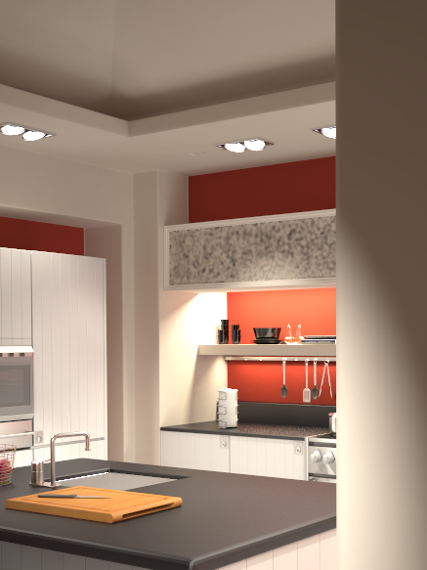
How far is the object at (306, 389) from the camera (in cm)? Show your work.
Opposite edges: (306, 358), (306, 404)
True size ≈ 36.6 cm
Size in pixels = 404 − 358 = 46 px
Focal length ≈ 870 px
Depth = focal length × true size ÷ size in pixels = 870 × 36.6 ÷ 46 = 692.2 cm
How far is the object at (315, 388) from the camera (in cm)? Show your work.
Opposite edges: (315, 359), (315, 399)
True size ≈ 31.5 cm
Size in pixels = 399 − 359 = 40 px
Depth = focal length × true size ÷ size in pixels = 870 × 31.5 ÷ 40 = 685.1 cm
